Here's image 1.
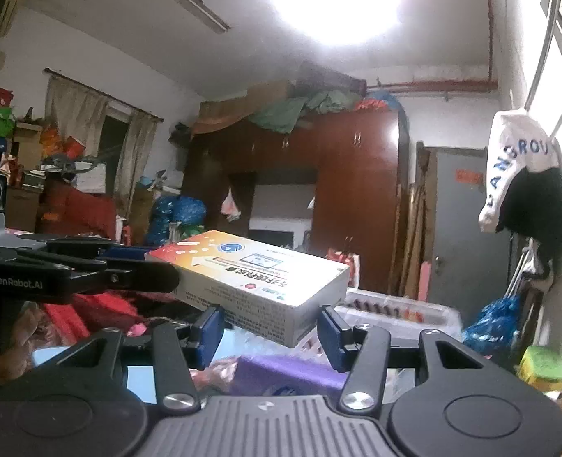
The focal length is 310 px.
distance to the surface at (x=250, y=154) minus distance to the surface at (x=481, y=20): 151 cm
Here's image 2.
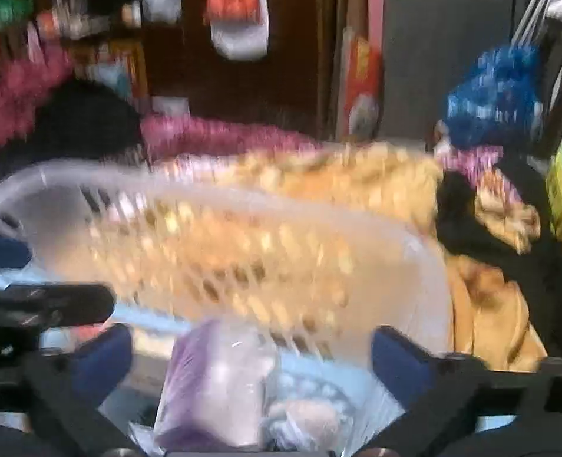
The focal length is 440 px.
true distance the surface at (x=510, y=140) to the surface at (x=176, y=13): 189 cm
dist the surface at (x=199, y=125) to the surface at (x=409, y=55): 155 cm
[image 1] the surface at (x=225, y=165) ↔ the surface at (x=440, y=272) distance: 247 cm
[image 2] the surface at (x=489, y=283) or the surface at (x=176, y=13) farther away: the surface at (x=176, y=13)
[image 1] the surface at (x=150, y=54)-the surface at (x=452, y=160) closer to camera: the surface at (x=452, y=160)
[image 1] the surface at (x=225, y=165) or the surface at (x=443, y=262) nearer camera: the surface at (x=443, y=262)
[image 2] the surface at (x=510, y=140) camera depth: 121 cm
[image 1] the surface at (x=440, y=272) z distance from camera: 231 cm
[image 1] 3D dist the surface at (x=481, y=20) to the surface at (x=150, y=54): 368 cm
